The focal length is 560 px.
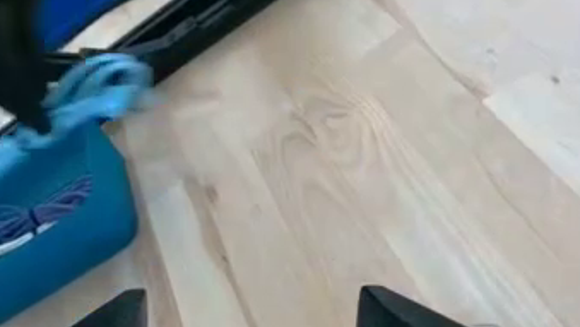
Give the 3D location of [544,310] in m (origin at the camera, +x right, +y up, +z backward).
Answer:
(0.123, -0.073, -0.287)

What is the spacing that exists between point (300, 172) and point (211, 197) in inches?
2.80

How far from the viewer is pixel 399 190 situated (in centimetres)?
35.5

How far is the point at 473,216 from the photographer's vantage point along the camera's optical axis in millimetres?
328

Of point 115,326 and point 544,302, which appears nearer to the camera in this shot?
point 115,326

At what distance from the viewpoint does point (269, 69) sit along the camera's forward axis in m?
0.47

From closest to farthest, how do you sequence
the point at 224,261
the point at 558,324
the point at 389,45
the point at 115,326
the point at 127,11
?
the point at 115,326 → the point at 558,324 → the point at 224,261 → the point at 389,45 → the point at 127,11

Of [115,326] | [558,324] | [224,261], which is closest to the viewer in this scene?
[115,326]

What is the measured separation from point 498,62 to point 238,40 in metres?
0.22

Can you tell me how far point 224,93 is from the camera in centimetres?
47.3

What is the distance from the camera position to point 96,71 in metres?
0.27

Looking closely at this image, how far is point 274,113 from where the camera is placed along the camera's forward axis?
43.5 centimetres

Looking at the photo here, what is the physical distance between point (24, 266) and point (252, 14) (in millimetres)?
297

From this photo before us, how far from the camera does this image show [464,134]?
0.36 m

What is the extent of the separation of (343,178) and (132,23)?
0.33m

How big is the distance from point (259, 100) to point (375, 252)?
17.1cm

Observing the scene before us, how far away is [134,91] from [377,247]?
0.17 metres

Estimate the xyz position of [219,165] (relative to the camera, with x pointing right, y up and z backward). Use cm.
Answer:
(-5.6, -0.1, -42.8)

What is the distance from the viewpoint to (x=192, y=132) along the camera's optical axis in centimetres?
46.3

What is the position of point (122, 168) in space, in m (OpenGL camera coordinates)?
(-0.143, -0.004, -0.455)

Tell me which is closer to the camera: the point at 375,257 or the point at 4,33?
the point at 4,33

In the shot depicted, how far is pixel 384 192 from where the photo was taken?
358 millimetres
